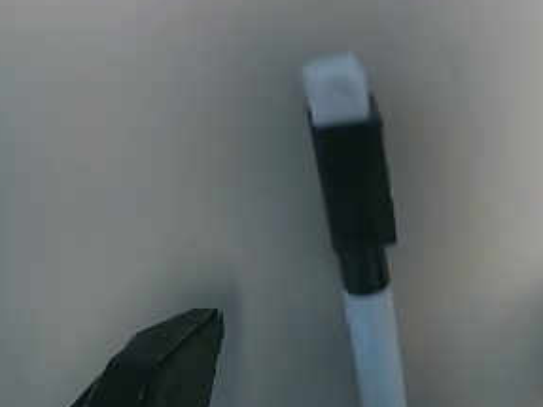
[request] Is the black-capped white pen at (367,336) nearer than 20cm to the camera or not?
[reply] Yes.
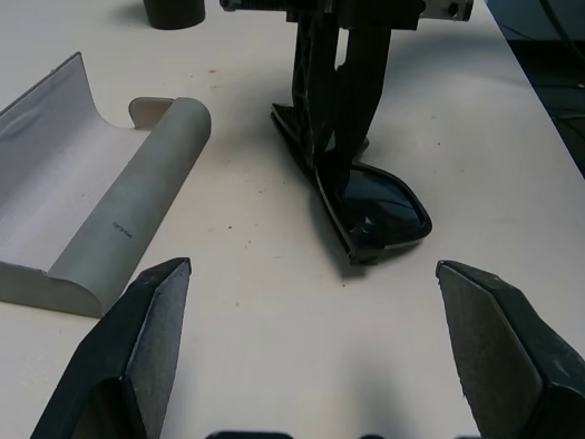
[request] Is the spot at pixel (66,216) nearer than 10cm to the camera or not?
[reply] No.
